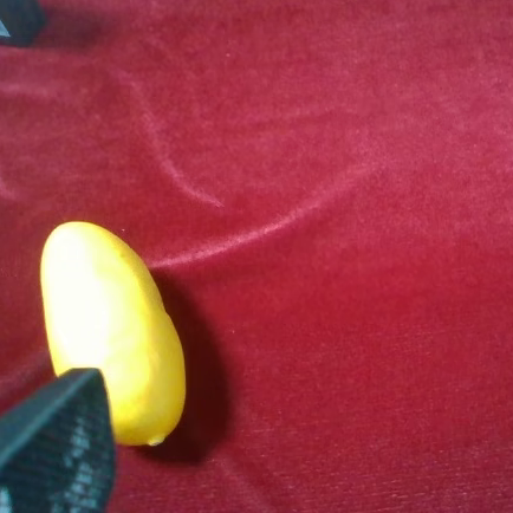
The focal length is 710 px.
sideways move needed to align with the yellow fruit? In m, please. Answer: 0.119 meters left.
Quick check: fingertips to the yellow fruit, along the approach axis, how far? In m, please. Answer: Roughly 0.196 meters.
